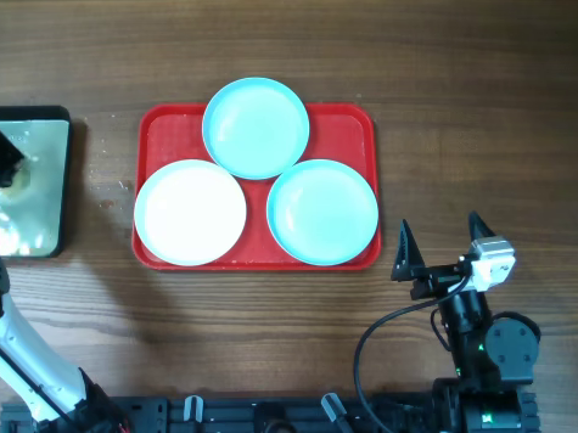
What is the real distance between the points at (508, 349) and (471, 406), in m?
0.09
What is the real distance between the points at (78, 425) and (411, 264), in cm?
45.3
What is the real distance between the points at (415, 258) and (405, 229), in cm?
4.9
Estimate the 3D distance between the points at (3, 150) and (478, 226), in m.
0.70
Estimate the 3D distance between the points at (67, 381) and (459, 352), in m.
0.47
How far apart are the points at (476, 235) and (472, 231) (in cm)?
0.7
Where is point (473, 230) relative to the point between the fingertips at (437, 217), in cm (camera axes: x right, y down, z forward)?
5.0, 1.8, 0.4
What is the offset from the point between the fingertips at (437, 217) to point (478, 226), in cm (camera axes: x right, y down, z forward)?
5.1, 1.3, -1.0
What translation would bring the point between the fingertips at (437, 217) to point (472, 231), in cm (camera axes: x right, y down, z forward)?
5.0, 2.0, 0.6
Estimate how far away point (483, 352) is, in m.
0.60
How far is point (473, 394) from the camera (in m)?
0.65
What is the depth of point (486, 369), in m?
0.61
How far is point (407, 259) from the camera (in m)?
0.69
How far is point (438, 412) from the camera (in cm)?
70.2
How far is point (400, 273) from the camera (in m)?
0.71
